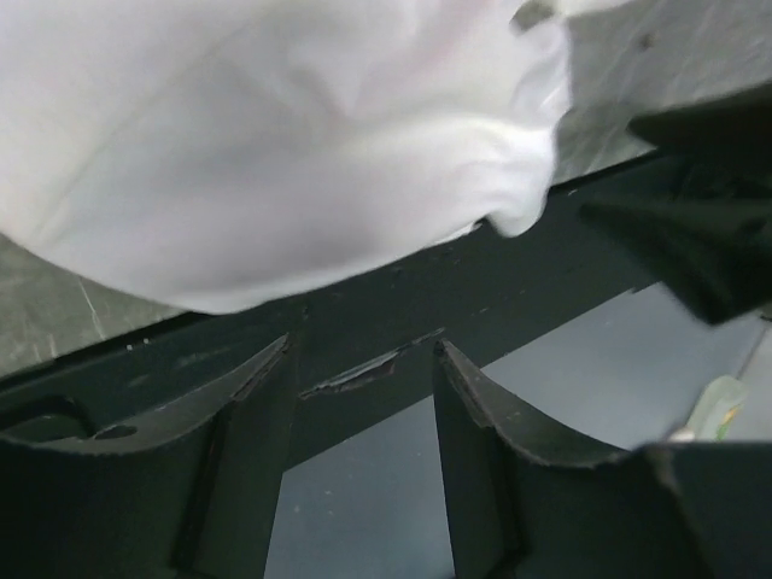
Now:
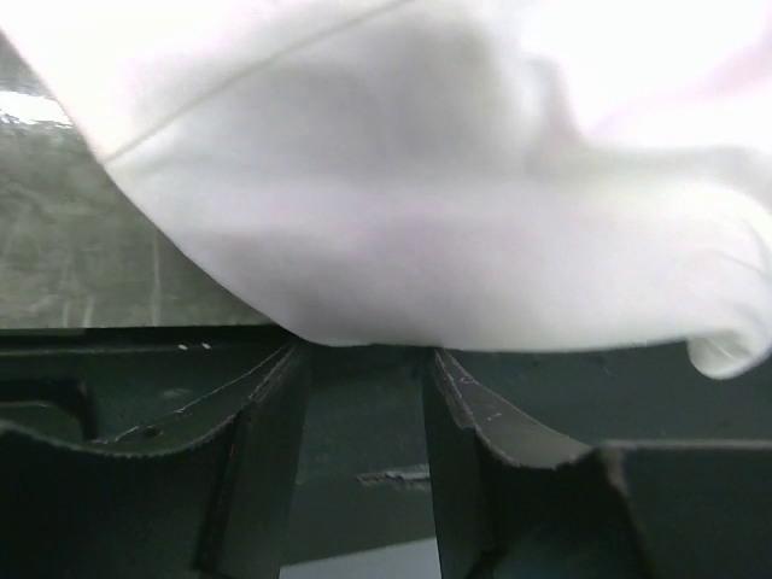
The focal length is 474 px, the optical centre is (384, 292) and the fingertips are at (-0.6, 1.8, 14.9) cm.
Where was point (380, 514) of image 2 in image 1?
[326, 416]
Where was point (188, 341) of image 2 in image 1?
[132, 342]
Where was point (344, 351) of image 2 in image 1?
[247, 313]
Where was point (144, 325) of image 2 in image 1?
[95, 342]
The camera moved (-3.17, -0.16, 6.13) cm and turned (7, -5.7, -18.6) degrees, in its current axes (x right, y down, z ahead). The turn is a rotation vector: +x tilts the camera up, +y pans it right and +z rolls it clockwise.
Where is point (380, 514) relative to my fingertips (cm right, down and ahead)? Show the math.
In image 1: (326, 416)
Lens distortion: small
With the camera's turn undone = (326, 416) rotated by (-7, 5.7, 18.6) degrees = (325, 459)
Parallax in x = 325 - 380 = -55 px
Pixels from centre = 325 - 384 = -59 px
Depth = (focal length * move right - pixels from centre * move ahead) / parallax = (474 * (-3.17) - (-59) * 6.13) / (-55) = (-1502.58 - (-361.67)) / (-55) = -1140.91 / (-55) = 20.7 cm
Right of the camera = (x - centre x) * depth / focal length = (380 - 384) * 20.7 / 474 = -0.2 cm
Down from the camera = (y - centre y) * depth / focal length = (514 - 292) * 20.7 / 474 = 9.7 cm
From the fingertips = (right, down, depth) - fingertips = (-0.2, 9.7, 20.7) - (-0.6, 1.8, 14.9) = (0.4, 7.9, 5.8) cm
Is that point where the fingertips would close? no
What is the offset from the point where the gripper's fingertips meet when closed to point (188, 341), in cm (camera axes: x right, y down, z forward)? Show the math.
In image 1: (132, 342)
Lens distortion: small, but the point shifts too little to triangulate reliably
Depth by eye ≈ 14.2 cm
Right of the camera = (x - centre x) * depth / focal length = (188 - 384) * 14.2 / 474 = -5.9 cm
Down from the camera = (y - centre y) * depth / focal length = (341 - 292) * 14.2 / 474 = 1.5 cm
From the fingertips = (right, down, depth) - fingertips = (-5.9, 1.5, 14.2) - (-0.6, 1.8, 14.9) = (-5.3, -0.3, -0.7) cm
Is that point where the fingertips would close? no
